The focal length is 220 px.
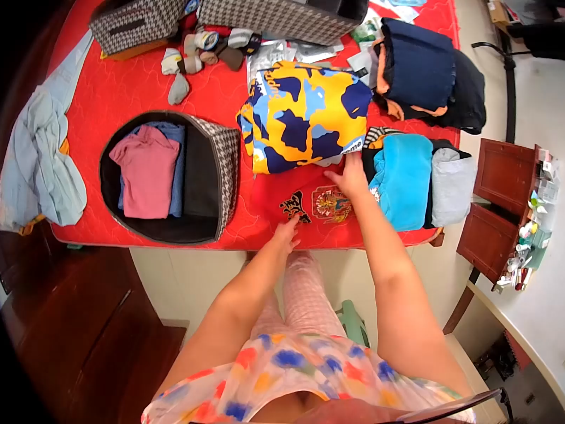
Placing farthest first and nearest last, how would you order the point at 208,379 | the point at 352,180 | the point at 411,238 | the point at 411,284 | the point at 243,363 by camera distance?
the point at 411,238
the point at 352,180
the point at 411,284
the point at 243,363
the point at 208,379

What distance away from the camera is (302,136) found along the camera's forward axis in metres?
0.468

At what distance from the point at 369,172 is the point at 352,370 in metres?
0.495

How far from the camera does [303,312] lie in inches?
23.25

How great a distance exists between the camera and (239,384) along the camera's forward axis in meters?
0.199

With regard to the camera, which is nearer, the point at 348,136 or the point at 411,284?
the point at 411,284

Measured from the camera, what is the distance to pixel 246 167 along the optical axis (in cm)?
65.6

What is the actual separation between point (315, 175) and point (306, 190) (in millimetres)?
51

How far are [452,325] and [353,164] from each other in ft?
7.373

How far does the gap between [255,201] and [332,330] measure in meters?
0.435

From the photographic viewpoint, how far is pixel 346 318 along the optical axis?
1230 mm

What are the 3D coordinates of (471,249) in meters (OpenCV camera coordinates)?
(1.220, 0.240, 1.004)

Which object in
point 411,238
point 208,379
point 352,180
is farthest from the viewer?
point 411,238

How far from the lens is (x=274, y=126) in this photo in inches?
17.93

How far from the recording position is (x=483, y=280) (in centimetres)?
110.5

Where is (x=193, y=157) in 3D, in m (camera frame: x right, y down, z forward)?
(-0.301, -0.179, 0.662)

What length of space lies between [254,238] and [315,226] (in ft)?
0.721

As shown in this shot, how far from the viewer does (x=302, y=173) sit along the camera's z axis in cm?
58.8

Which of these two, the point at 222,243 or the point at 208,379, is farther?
the point at 222,243

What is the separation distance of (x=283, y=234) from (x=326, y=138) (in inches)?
10.23

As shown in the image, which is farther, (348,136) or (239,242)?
(239,242)

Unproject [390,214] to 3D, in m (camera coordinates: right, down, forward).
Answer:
(0.302, 0.006, 0.554)

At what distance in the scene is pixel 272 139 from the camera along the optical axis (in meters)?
0.471
